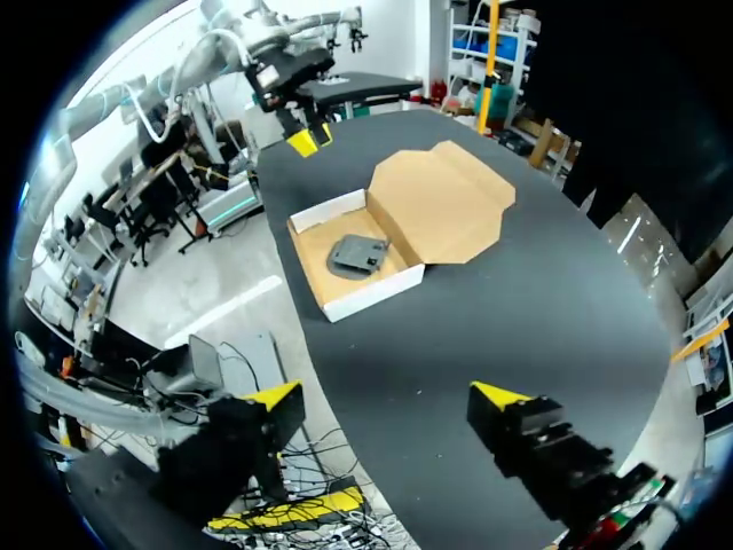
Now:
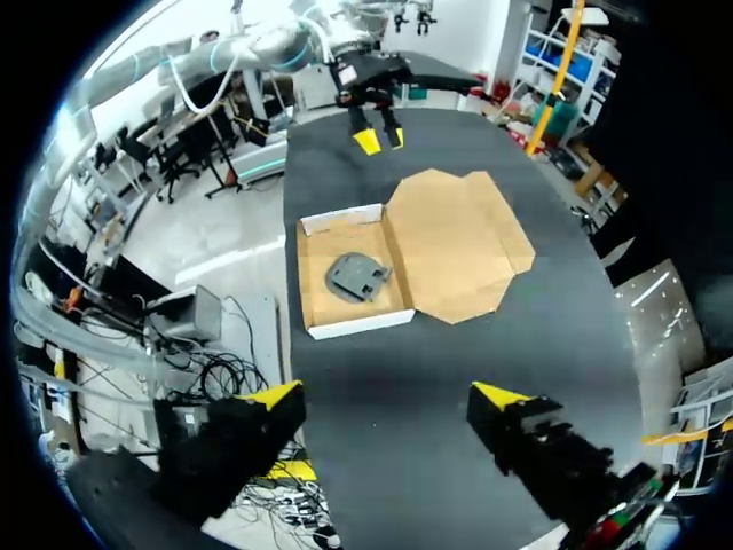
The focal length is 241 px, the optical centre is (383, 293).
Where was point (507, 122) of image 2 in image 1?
[451, 117]
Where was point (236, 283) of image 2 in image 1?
[227, 331]
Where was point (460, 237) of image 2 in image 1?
[445, 195]
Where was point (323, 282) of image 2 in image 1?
[326, 269]
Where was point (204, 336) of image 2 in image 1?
[206, 385]
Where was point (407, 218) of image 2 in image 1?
[391, 193]
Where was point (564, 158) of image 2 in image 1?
[512, 138]
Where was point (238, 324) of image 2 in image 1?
[239, 367]
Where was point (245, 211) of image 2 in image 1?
[221, 258]
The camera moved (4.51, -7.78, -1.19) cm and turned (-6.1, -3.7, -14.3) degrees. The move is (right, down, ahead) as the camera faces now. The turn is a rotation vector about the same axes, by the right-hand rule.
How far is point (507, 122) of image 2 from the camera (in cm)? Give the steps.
In image 1: (451, 117)
Lens distortion: too large to triangulate
Depth ≈ 184.8 cm
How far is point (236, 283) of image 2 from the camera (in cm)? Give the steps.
In image 1: (227, 331)
Lens distortion: too large to triangulate
Depth ≈ 121.4 cm
